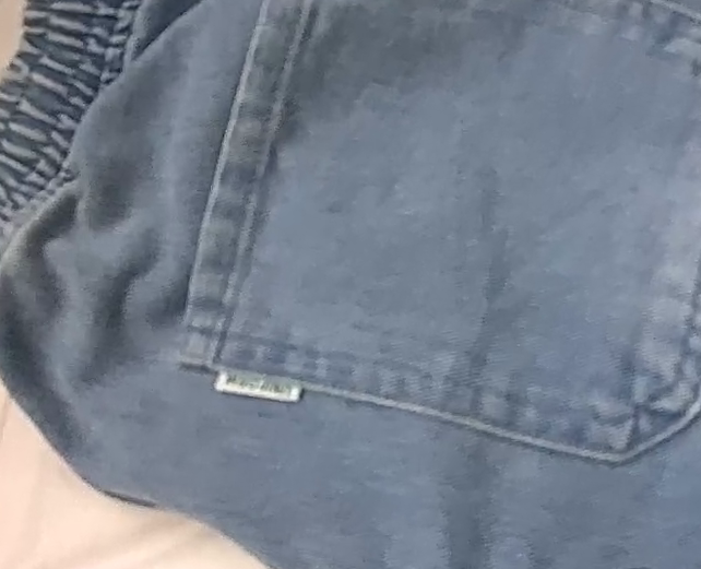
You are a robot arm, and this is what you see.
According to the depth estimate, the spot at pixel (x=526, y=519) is 21.3 centimeters from the camera.
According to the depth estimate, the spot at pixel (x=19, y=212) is 26.9 centimeters from the camera.
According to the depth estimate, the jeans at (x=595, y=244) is 23.0 centimeters from the camera.
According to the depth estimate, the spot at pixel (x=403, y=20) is 25.0 centimeters from the camera.
